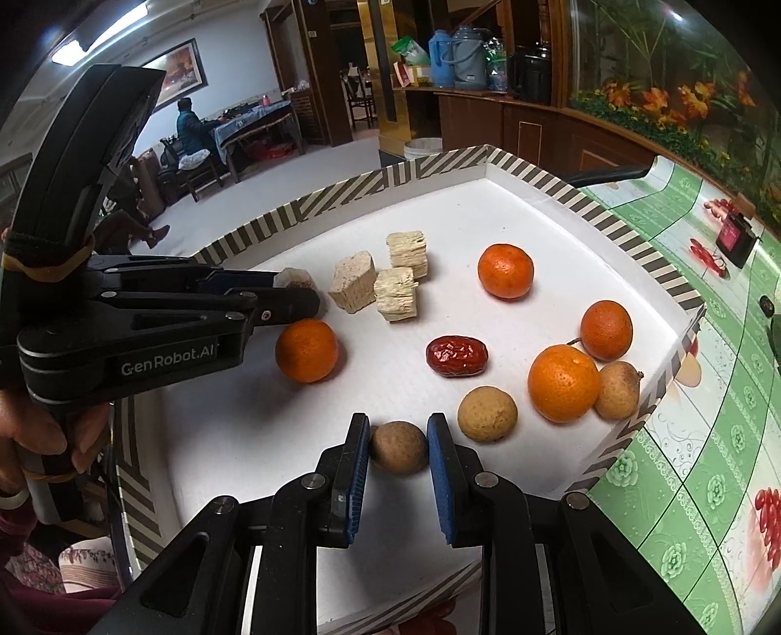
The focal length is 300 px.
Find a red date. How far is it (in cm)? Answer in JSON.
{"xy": [457, 357], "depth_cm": 13.1}
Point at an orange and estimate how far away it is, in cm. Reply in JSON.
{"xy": [306, 349], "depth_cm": 13.0}
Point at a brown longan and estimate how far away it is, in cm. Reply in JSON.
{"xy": [398, 447], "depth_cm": 10.6}
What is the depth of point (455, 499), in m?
0.070
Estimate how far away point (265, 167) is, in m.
2.833
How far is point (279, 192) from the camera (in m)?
2.223
